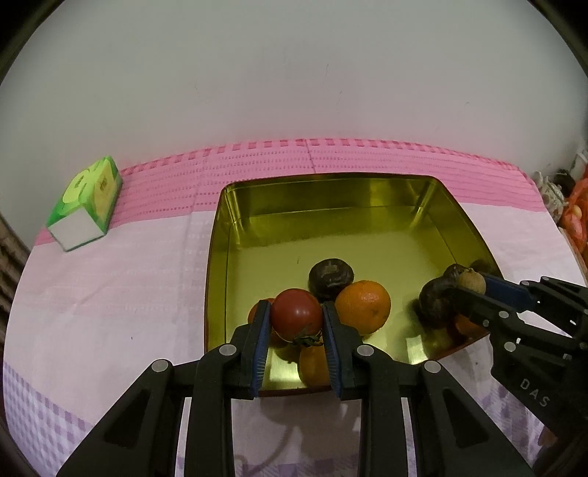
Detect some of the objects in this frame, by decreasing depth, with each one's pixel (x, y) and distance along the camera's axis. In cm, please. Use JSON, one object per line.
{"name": "gold metal tray", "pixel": [400, 233], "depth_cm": 22.4}
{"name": "orange fruit", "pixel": [364, 305], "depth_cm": 14.0}
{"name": "orange fruit", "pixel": [313, 370], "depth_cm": 12.2}

